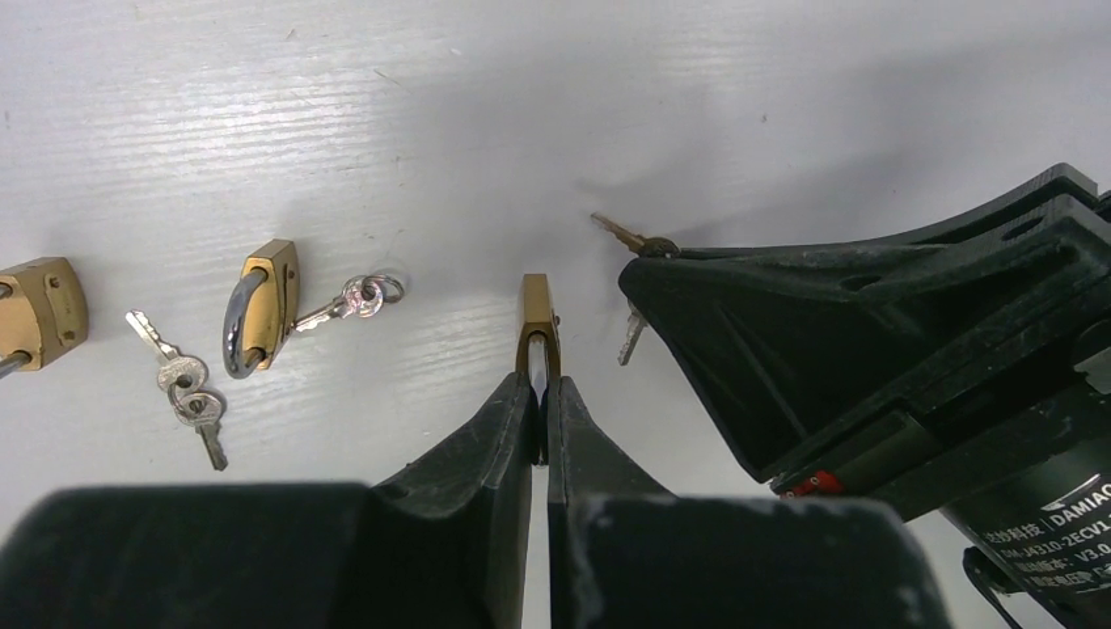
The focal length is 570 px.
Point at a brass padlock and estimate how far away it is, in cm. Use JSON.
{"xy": [43, 311], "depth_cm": 17.0}
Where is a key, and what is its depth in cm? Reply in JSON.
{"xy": [182, 370], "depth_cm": 20.3}
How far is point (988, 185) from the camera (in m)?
0.259
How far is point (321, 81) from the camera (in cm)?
18.6
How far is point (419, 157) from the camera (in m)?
0.200
